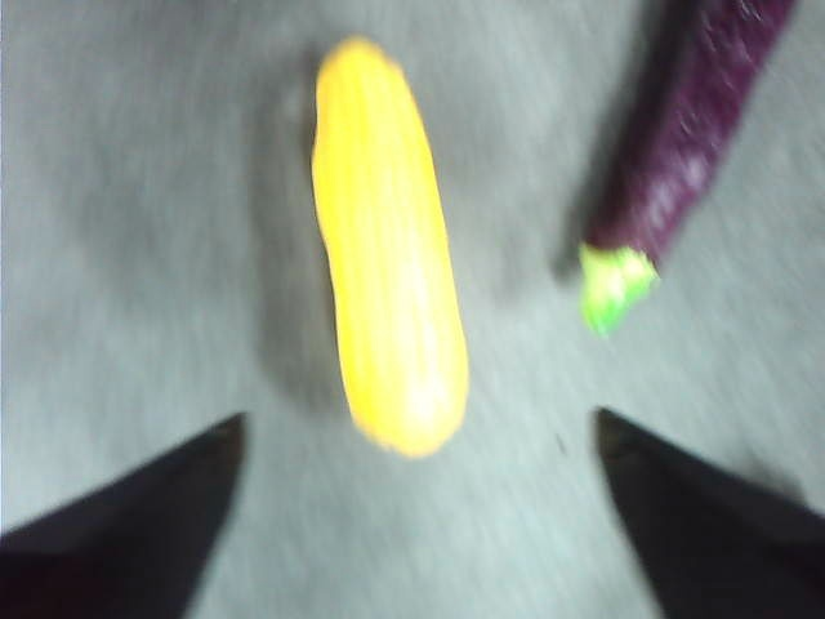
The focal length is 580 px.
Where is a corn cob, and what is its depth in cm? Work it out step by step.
Position in the image: (388, 329)
Endpoints: (327, 256), (447, 237)
Size in pixels = √((447 - 327)² + (256 - 237)²) = 121 px
Physical size ≈ 4.1 cm
Distance from the camera = focal length × physical size / size in pixels = 580 × 4.1 / 121 = 19.7 cm
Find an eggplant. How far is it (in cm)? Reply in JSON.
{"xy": [690, 136], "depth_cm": 21.1}
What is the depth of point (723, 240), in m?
0.255
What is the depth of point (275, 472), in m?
0.244
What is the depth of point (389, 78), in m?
0.193
